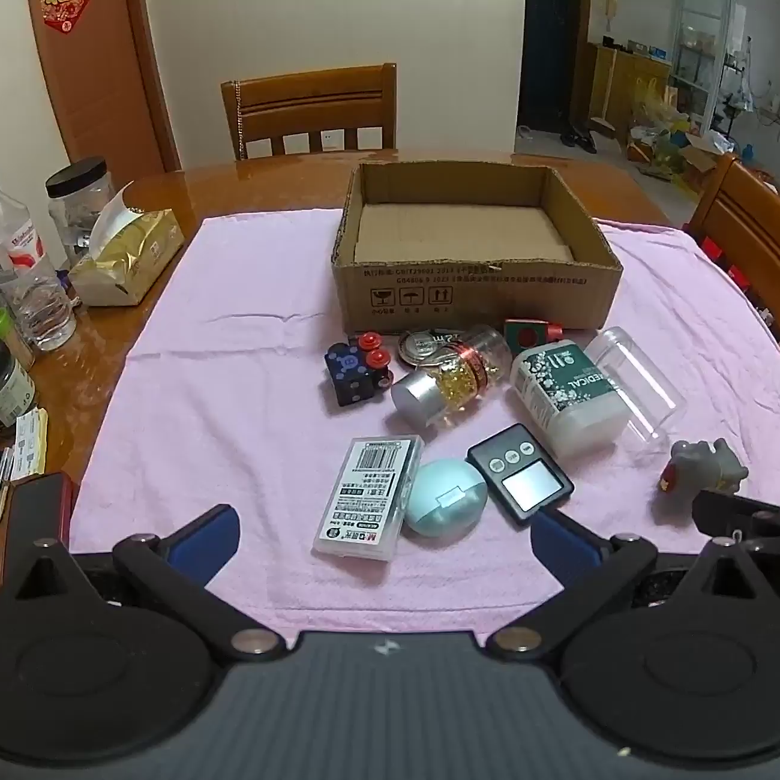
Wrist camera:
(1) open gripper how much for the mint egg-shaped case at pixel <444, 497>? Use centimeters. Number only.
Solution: 4.9
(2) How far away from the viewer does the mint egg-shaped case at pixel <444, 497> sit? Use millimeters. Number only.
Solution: 275
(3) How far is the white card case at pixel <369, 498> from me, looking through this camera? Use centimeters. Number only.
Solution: 27.7
